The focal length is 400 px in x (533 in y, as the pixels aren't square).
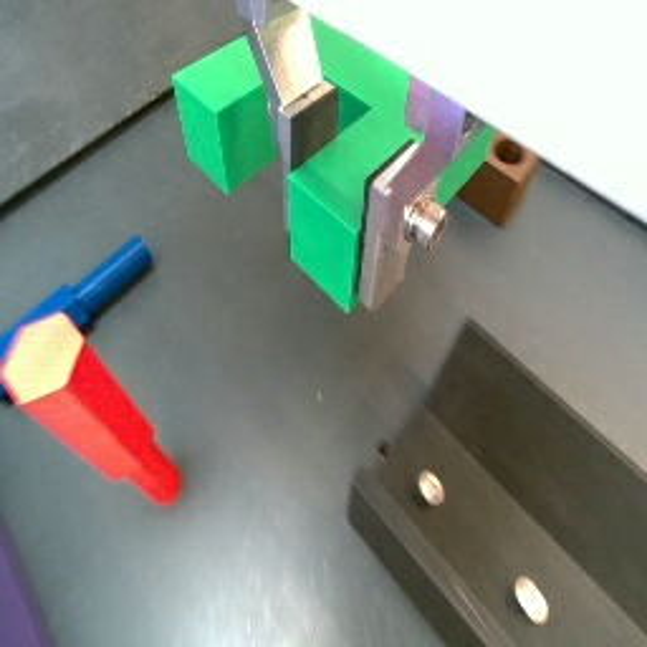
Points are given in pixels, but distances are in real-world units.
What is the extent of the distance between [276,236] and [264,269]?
2.2 centimetres

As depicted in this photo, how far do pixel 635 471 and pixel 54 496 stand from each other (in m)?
0.261

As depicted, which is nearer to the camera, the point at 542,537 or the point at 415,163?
the point at 415,163

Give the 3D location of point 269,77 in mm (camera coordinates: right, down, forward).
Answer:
(-15, -61, 129)

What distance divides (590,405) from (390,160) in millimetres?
154

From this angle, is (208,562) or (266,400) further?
(266,400)

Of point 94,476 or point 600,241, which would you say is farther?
point 600,241

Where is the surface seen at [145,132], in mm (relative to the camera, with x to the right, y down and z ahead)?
(-133, -113, 306)

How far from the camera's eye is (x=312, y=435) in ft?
0.670

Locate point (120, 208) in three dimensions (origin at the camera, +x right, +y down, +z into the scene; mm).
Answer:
(-136, -61, 274)

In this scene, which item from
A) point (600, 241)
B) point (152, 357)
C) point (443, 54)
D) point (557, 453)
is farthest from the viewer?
point (600, 241)

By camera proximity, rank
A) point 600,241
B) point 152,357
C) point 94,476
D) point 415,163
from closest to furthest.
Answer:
point 415,163
point 94,476
point 152,357
point 600,241

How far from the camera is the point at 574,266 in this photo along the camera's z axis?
0.243 m

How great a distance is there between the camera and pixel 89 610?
174 mm

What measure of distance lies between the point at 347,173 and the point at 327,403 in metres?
0.100

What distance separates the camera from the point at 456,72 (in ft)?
0.233

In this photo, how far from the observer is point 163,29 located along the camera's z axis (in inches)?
12.20

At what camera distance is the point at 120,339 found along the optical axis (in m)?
0.231

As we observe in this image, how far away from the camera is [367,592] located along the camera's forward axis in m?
0.174

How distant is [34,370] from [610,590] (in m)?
0.222

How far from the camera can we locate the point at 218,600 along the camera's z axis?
0.175 meters

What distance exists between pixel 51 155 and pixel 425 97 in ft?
0.947

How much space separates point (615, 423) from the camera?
20.3 cm
